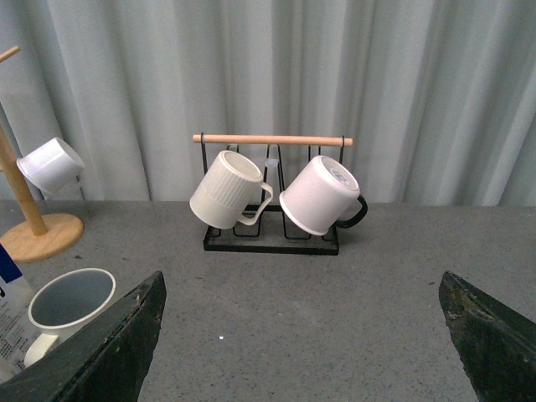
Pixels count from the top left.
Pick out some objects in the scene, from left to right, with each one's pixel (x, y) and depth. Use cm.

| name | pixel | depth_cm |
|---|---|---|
| white and blue container | [17, 332] | 32.7 |
| wooden mug tree | [40, 237] | 58.0 |
| white mug | [54, 164] | 51.5 |
| white mug | [72, 300] | 37.6 |
| white mug | [222, 195] | 48.3 |
| black mug rack | [273, 232] | 59.8 |
| white mug | [315, 200] | 46.9 |
| gray curtain | [436, 100] | 62.8 |

